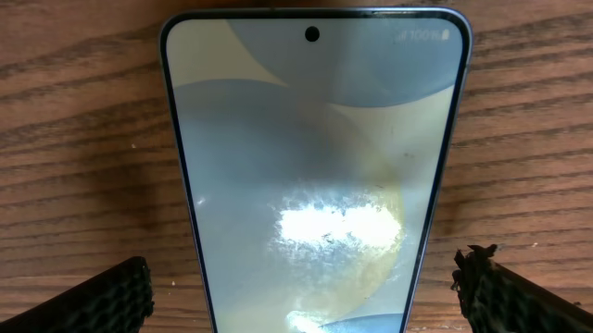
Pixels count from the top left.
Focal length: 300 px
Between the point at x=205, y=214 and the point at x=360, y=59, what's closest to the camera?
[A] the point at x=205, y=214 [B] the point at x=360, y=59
[B]
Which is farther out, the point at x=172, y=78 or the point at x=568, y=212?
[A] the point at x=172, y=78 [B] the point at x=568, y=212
[B]
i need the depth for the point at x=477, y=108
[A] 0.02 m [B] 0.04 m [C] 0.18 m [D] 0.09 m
[D]
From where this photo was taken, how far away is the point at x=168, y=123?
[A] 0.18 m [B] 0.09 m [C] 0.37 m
[B]
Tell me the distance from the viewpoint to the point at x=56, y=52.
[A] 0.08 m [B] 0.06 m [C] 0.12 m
[A]
